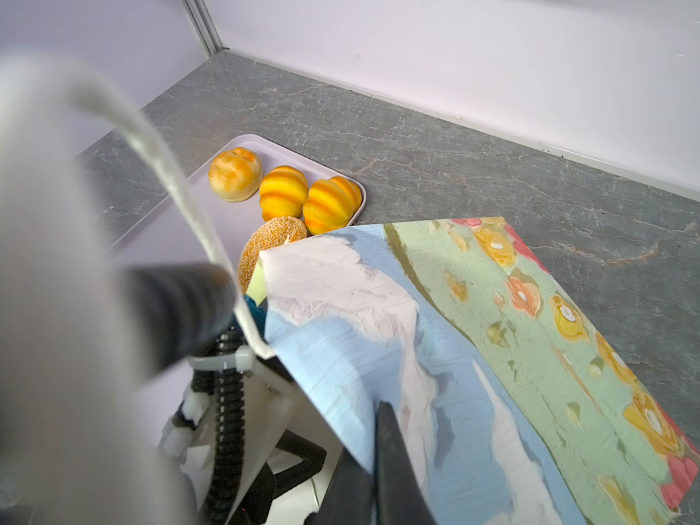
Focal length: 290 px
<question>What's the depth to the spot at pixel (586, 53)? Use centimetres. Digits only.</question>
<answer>35.8</answer>
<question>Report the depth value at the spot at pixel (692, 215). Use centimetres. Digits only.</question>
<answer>35.9</answer>
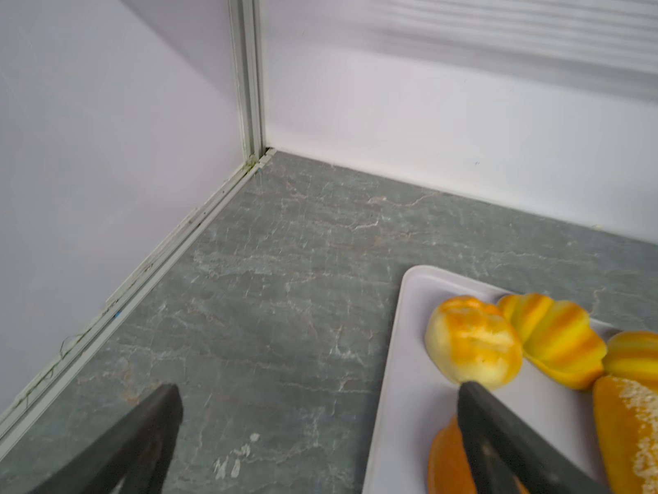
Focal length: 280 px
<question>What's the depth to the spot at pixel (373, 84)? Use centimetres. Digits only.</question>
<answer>44.3</answer>
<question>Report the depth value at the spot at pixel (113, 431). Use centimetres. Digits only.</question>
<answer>6.7</answer>
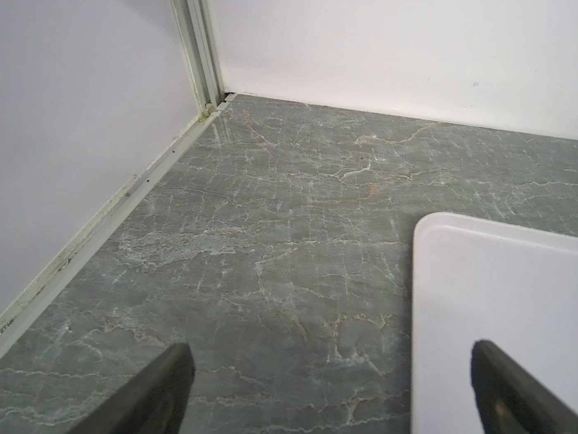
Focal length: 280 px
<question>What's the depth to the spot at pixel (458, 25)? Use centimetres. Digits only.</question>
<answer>31.8</answer>
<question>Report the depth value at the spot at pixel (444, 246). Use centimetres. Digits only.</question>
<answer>22.7</answer>
